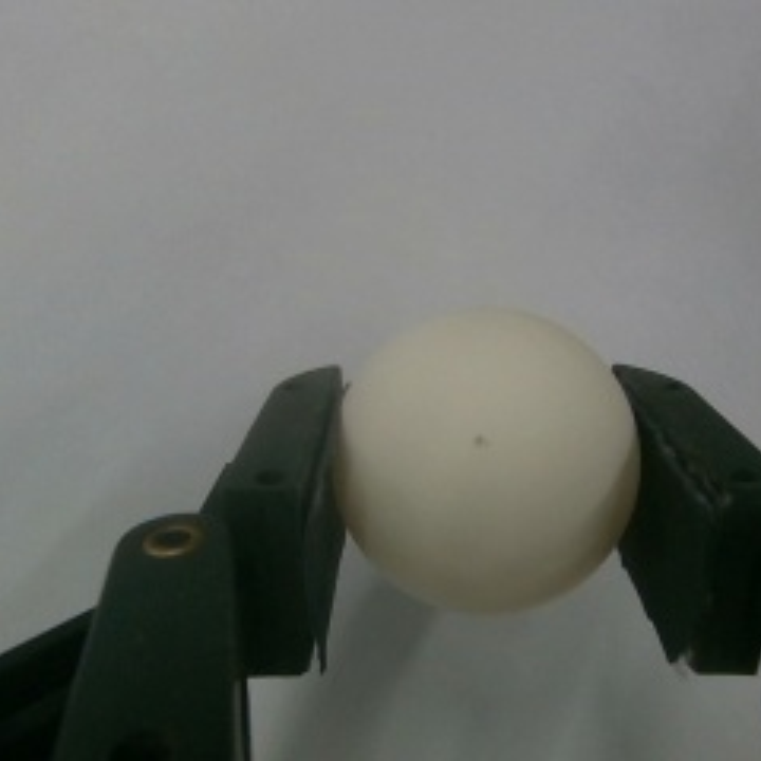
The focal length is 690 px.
Query: width of the white ball at (486, 467)?
A. 3.2 centimetres
B. 5.0 centimetres
C. 11.9 centimetres
D. 7.7 centimetres
Result: A
Query: Along the viewing direction, how far away is the white ball at (486, 467)?
A. 6.6 centimetres
B. 11.8 centimetres
Result: A
